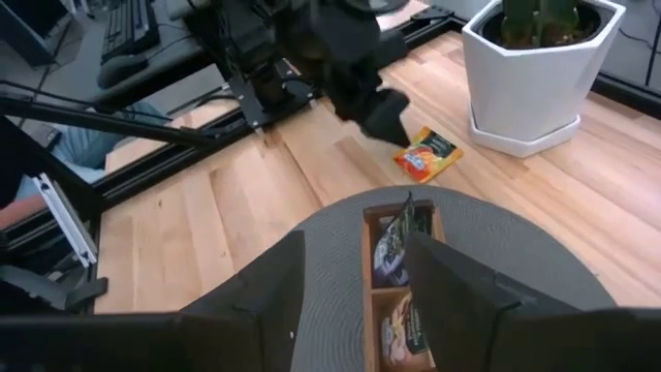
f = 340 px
The orange packet at (432, 153) is located 37 cm from the end effector's fingertips.
Along the gripper's own axes, the white pot at (529, 84) is offset from the fingertips by 19 cm to the right, 4 cm up and 26 cm forward.
From the wrist cam's viewpoint, getting the tool on the wooden tray at (382, 299) means going down.
